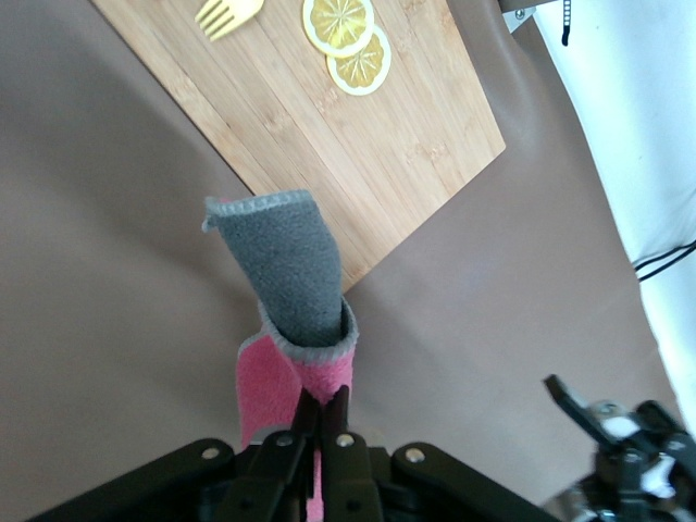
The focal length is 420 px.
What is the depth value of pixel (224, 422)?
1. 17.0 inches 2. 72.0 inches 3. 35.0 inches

1

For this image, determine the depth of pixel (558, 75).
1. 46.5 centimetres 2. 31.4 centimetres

1

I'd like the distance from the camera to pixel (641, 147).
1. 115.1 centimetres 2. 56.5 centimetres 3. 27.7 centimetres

2

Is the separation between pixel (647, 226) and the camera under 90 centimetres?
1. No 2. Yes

2

